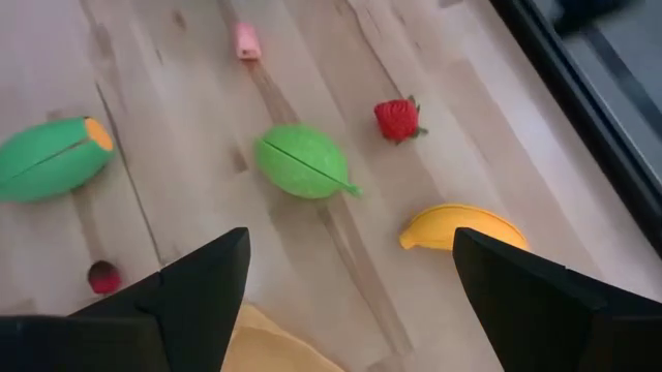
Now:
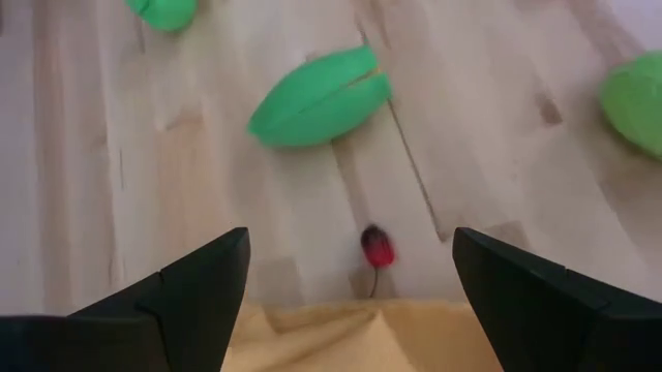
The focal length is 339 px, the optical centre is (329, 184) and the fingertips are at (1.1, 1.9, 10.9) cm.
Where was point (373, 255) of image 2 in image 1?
[97, 287]
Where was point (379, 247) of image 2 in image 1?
[103, 279]
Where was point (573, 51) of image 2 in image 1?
[255, 117]
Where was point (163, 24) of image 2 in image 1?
out of view
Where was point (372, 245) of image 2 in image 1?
[96, 278]
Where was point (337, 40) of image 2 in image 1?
[78, 102]
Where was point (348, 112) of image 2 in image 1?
[68, 170]
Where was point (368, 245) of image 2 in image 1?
[92, 279]
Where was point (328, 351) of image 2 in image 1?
out of view
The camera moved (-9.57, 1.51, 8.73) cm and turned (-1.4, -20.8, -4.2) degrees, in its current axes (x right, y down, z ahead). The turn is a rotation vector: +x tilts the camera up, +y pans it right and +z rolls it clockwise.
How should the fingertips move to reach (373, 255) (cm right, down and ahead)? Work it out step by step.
Match in image 1: (97, 287)
Lens distortion: small
With the camera's turn undone = (97, 287) rotated by (1.4, 20.8, 4.2) degrees = (243, 253)
Shift in x = 243 − 373 = -130 px
Pixels from centre = 243 − 329 = -86 px
Depth = (focal length × move right − pixels from centre × move ahead) ÷ shift = (339 × (-9.57) − (-86) × 8.73) ÷ (-130) = (-3244.23 − (-750.78)) ÷ (-130) = -2493.45 ÷ (-130) = 19.2 cm
Right of the camera = (x − centre x) × depth ÷ focal length = (373 − 329) × 19.2 ÷ 339 = 2.5 cm
Down from the camera = (y − centre y) × depth ÷ focal length = (255 − 184) × 19.2 ÷ 339 = 4.0 cm
From the fingertips = (right, down, depth) − fingertips = (2.5, 4.0, 19.2) − (1.1, 1.9, 10.9) = (1.4, 2.1, 8.3) cm
Between the fingers? no
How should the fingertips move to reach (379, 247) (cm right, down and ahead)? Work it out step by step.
Match in image 1: (103, 279)
Lens distortion: small
With the camera's turn undone = (103, 279) rotated by (1.4, 20.8, 4.2) degrees = (247, 247)
Shift in x = 247 − 379 = -132 px
Pixels from centre = 247 − 329 = -82 px
Depth = (focal length × move right − pixels from centre × move ahead) ÷ shift = (339 × (-9.57) − (-82) × 8.73) ÷ (-132) = (-3244.23 − (-715.86)) ÷ (-132) = -2528.37 ÷ (-132) = 19.2 cm
Right of the camera = (x − centre x) × depth ÷ focal length = (379 − 329) × 19.2 ÷ 339 = 2.8 cm
Down from the camera = (y − centre y) × depth ÷ focal length = (247 − 184) × 19.2 ÷ 339 = 3.6 cm
From the fingertips = (right, down, depth) − fingertips = (2.8, 3.6, 19.2) − (1.1, 1.9, 10.9) = (1.7, 1.7, 8.3) cm
Between the fingers? no
